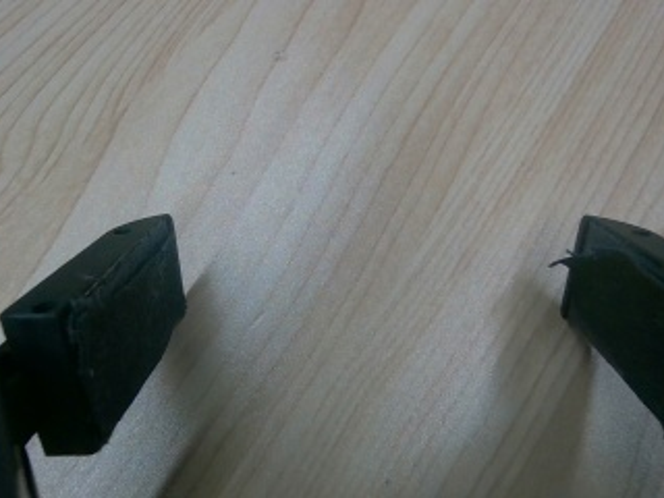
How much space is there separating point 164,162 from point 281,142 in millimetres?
30

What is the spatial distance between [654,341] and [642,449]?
34mm

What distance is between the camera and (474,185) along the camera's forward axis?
0.11 m

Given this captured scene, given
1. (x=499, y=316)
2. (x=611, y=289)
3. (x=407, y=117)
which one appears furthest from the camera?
(x=407, y=117)

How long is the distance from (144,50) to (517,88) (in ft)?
0.35

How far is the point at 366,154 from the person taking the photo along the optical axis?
0.12 m

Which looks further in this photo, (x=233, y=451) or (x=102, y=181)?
(x=102, y=181)

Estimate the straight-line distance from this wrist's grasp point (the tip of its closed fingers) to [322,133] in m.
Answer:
0.04

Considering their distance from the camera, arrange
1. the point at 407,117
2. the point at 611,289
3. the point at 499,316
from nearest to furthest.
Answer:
the point at 611,289 < the point at 499,316 < the point at 407,117

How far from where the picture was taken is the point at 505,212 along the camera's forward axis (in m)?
0.11

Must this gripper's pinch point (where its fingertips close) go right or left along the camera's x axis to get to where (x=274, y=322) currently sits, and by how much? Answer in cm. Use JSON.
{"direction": "left", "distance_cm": 2.5}

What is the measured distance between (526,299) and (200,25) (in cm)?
11.9

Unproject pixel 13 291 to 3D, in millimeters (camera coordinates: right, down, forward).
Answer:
(-72, 10, 102)

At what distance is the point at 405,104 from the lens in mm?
122

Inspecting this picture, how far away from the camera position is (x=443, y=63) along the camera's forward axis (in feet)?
0.42

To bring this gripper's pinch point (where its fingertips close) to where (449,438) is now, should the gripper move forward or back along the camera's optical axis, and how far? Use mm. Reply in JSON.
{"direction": "back", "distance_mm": 23}

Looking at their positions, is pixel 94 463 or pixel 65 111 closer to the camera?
pixel 94 463

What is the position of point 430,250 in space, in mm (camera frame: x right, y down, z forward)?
(23, 0, 105)

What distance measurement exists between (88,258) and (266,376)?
4.1cm

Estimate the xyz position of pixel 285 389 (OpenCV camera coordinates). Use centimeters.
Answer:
(-1.0, 2.9, 9.3)

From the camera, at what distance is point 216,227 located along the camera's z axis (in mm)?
108

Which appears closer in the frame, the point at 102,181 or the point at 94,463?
the point at 94,463

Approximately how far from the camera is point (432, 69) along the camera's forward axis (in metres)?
0.13

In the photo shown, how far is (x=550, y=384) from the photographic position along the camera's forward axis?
0.302 feet

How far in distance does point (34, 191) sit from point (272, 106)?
0.06 meters

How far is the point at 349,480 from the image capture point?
0.09 m

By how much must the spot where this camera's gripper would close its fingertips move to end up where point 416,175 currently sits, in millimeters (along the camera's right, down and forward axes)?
(9, -21, 2)
